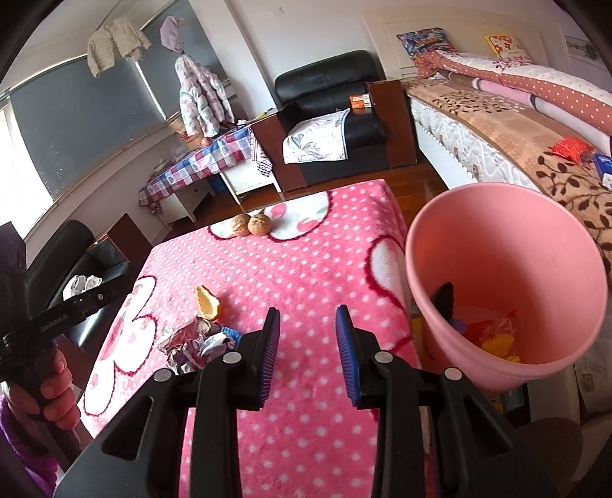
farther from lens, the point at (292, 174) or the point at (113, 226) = the point at (292, 174)
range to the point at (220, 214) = 1.83 metres
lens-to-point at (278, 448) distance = 0.14 metres
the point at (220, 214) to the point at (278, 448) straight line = 1.88 metres
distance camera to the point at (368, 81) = 1.34 metres
